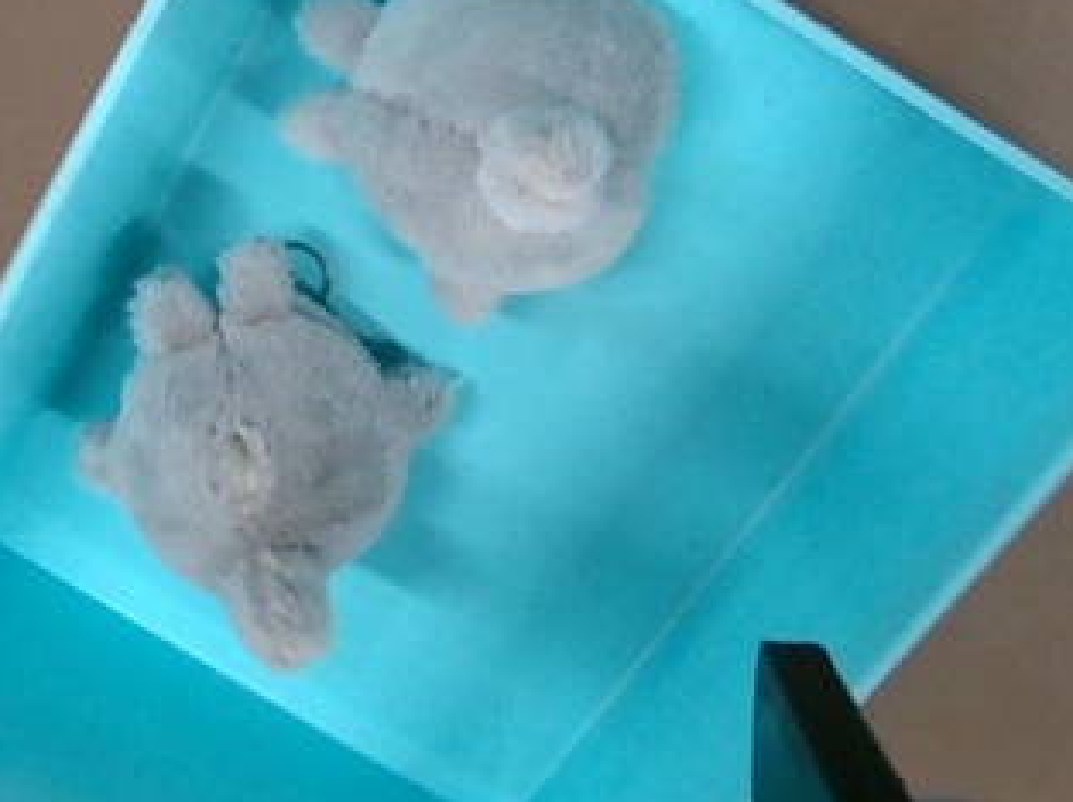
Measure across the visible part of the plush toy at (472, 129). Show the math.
Physical span: about 9.1 cm
Endpoints: (356, 175), (672, 52)
Span in pixels = sqrt((672 - 356)^2 + (175 - 52)^2) = 339 px
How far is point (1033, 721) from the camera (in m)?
0.450
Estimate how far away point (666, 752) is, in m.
0.411
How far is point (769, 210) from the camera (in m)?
0.404
